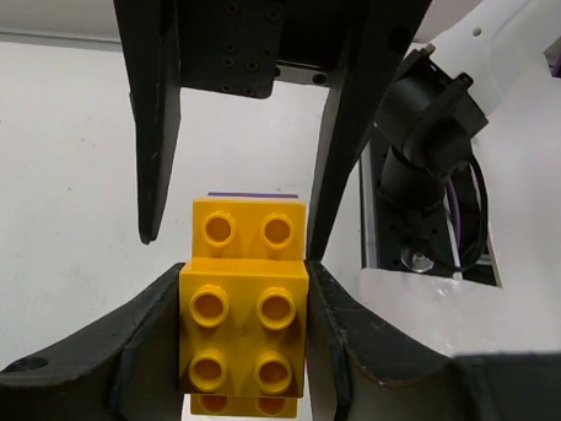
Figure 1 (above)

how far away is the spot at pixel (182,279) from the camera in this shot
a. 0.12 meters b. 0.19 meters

a

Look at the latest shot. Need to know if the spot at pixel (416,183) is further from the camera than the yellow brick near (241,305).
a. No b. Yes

b

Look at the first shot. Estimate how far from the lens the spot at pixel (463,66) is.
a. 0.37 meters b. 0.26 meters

a

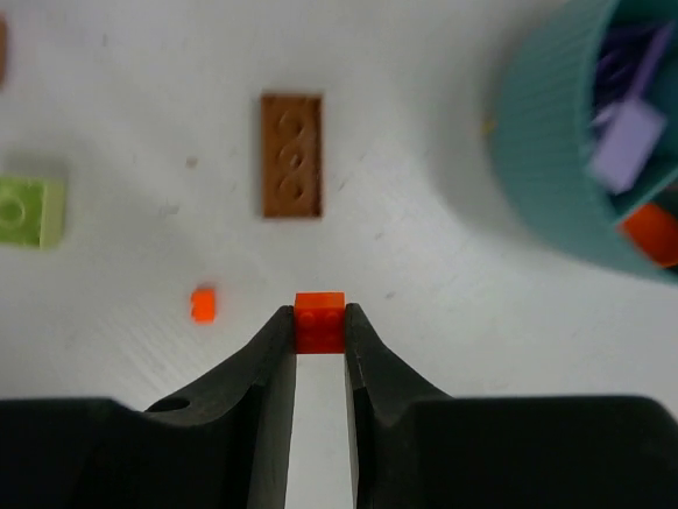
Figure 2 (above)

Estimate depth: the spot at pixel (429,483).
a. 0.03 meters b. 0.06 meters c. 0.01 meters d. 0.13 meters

a

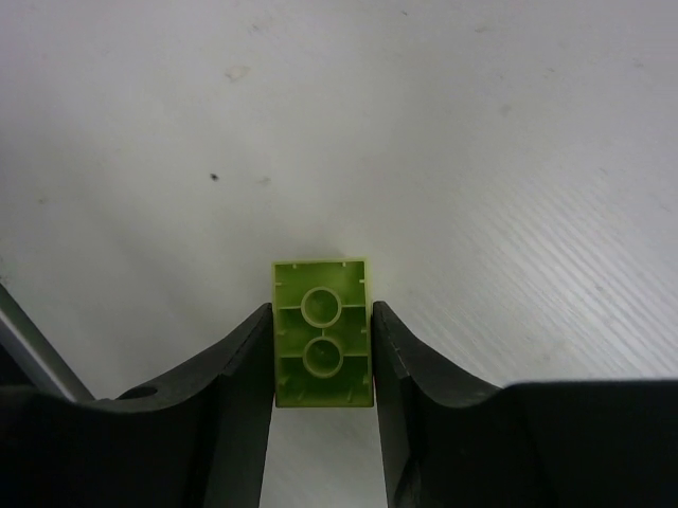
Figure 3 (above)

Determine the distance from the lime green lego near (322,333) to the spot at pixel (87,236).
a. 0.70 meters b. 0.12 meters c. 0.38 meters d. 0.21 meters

b

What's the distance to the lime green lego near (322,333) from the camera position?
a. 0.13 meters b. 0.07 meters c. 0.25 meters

a

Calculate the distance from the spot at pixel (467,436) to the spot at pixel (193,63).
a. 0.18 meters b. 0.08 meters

a

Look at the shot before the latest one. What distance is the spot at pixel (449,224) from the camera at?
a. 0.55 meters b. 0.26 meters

b

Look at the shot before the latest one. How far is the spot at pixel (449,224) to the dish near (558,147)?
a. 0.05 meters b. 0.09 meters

b

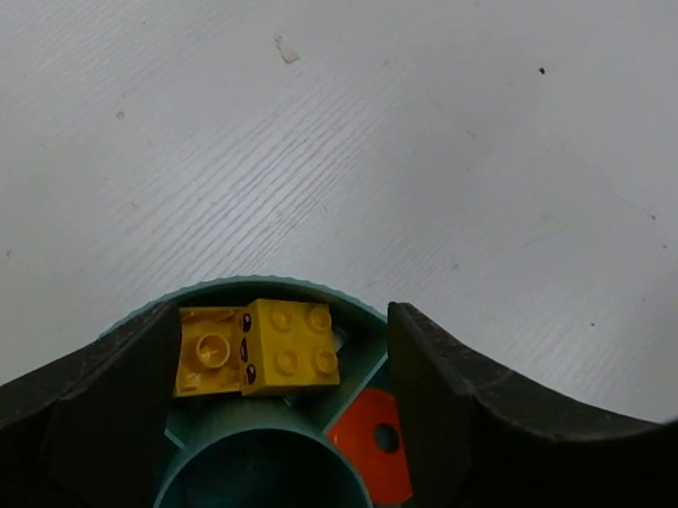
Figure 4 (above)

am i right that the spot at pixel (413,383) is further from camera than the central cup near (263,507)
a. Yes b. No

b

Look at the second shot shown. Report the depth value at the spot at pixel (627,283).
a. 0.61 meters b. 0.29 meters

b

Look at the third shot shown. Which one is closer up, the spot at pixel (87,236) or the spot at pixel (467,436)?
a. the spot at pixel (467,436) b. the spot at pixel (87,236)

a

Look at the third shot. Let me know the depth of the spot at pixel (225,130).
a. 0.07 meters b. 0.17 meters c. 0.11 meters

b

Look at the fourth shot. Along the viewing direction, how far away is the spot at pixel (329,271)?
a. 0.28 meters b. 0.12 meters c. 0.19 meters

a

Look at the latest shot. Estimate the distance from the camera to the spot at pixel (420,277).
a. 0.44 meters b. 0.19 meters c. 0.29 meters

c

